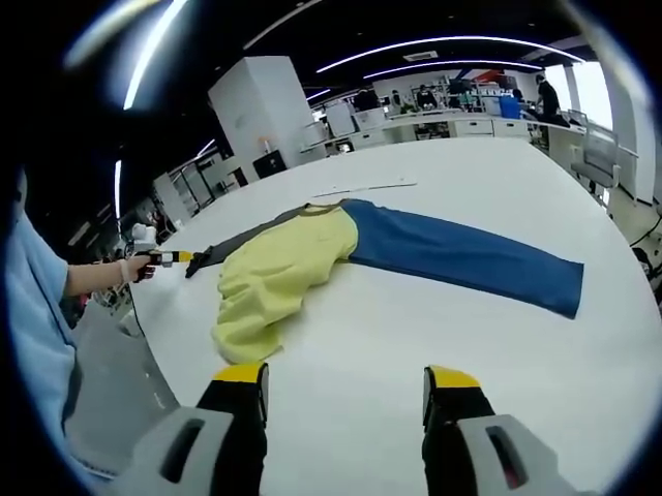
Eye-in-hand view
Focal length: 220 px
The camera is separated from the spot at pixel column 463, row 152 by 55.5 cm.
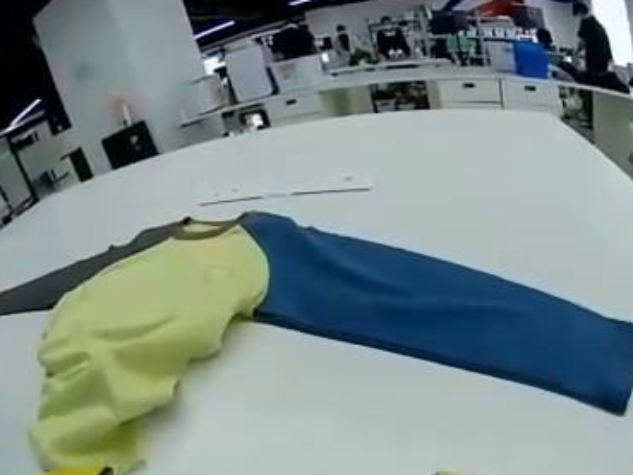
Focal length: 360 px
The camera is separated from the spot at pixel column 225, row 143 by 109.2 cm.
